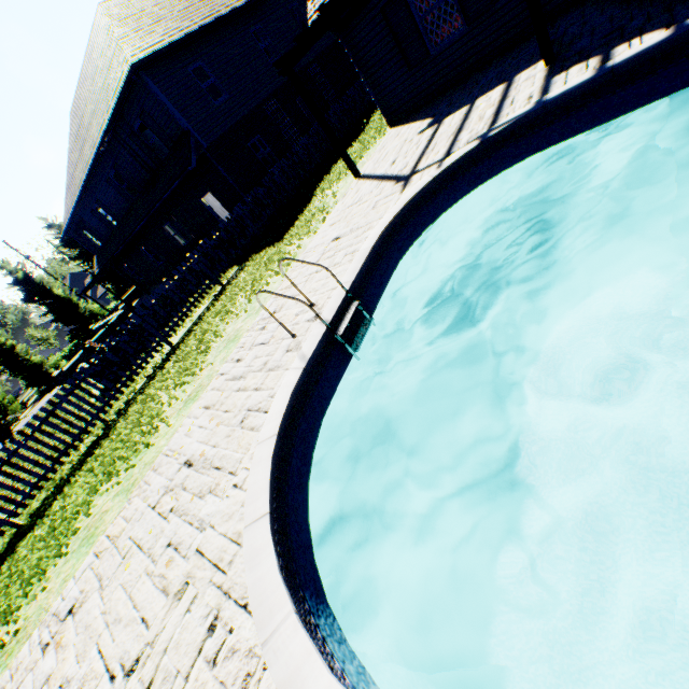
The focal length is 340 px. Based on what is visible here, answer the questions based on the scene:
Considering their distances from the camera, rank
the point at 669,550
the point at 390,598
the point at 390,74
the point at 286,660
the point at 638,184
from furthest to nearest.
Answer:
1. the point at 390,74
2. the point at 638,184
3. the point at 390,598
4. the point at 669,550
5. the point at 286,660

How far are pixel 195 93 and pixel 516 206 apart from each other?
603 inches

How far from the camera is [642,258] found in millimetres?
5469

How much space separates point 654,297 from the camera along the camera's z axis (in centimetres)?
495

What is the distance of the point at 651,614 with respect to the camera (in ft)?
10.2

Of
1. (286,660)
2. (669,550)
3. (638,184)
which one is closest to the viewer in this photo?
(286,660)

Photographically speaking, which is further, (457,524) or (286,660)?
(457,524)

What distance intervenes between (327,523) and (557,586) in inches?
97.9

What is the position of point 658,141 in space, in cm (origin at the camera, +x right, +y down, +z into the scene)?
(465, -301, 510)

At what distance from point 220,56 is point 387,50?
10655mm

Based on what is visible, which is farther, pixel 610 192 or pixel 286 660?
pixel 610 192

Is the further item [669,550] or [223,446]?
[223,446]

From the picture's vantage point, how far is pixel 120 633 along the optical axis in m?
3.41

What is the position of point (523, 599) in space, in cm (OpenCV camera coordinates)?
(192, 273, 370)

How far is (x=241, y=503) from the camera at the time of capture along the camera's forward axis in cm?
357

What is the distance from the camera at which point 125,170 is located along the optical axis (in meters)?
18.5

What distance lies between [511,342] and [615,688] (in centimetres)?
427

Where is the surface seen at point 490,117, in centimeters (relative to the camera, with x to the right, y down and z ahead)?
(270, -419, 637)

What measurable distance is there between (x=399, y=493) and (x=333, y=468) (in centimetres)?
146

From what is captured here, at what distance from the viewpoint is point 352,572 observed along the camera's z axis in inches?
149

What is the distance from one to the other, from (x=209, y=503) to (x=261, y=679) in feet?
6.43

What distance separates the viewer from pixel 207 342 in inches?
321

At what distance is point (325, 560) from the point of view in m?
3.53
